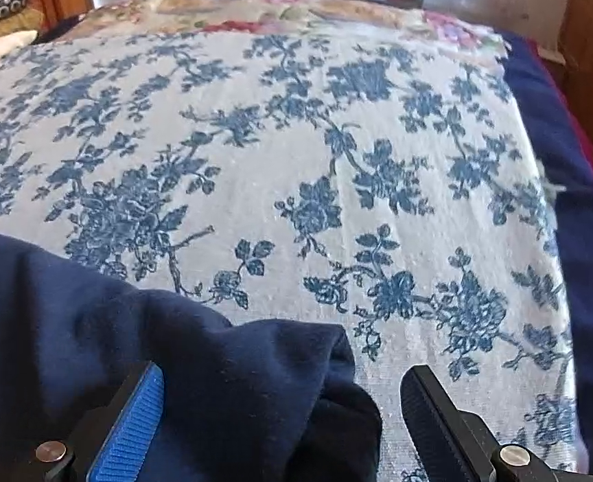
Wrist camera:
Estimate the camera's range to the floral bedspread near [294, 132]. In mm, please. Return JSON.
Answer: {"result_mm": 235}
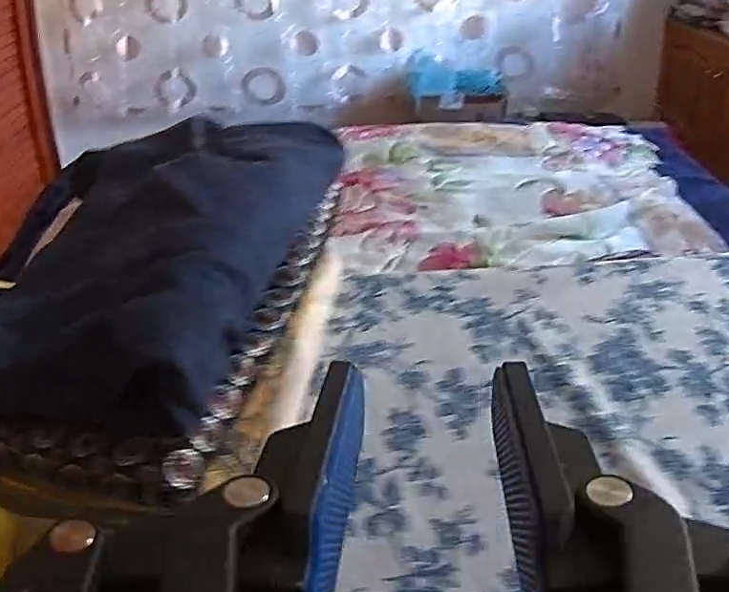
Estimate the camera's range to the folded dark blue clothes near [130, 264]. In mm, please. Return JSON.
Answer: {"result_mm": 247}
